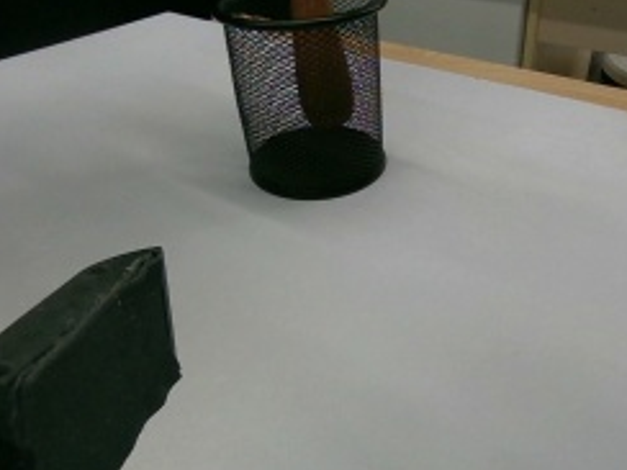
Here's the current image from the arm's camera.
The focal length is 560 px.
* **front-most of the spot at pixel 327,445, the handle at pixel 314,42:** the spot at pixel 327,445
* **viewer distance to the cup at pixel 309,91:** 29 cm
* **camera range to the spot at pixel 566,240:** 26 cm
* **distance to the spot at pixel 556,98 minus distance to the spot at pixel 512,209:** 11 cm
* **which farther the spot at pixel 466,332 vs the spot at pixel 443,119:** the spot at pixel 443,119
* **distance from the handle at pixel 314,42 to the spot at pixel 512,209:** 13 cm
